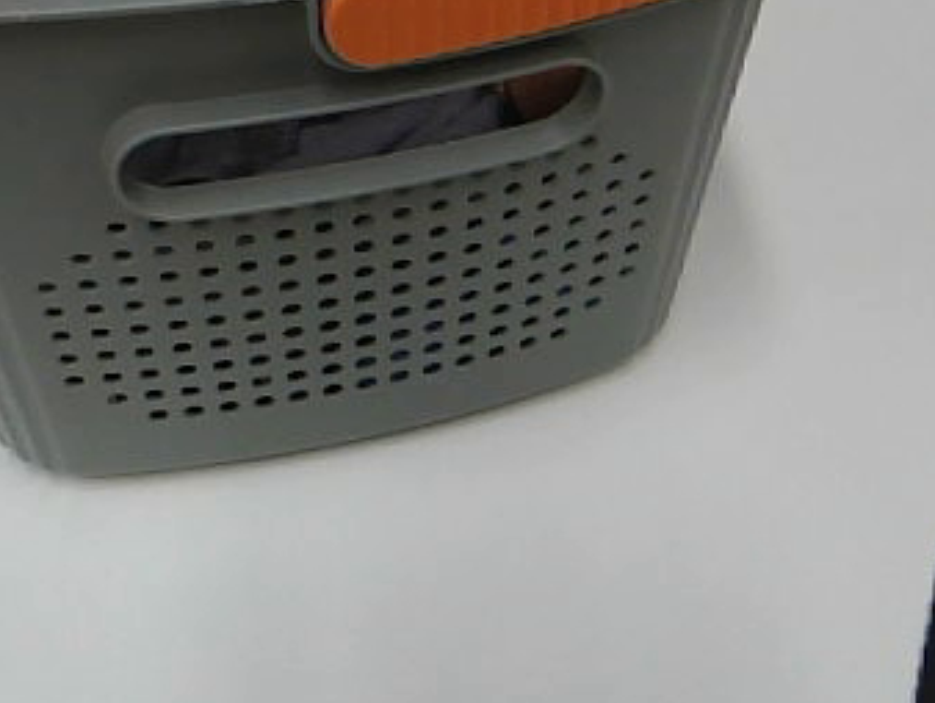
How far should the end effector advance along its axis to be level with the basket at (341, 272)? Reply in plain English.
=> Projected onto the approach axis, the distance from the fingertips to the basket at (341, 272) comes to 23.6 cm.
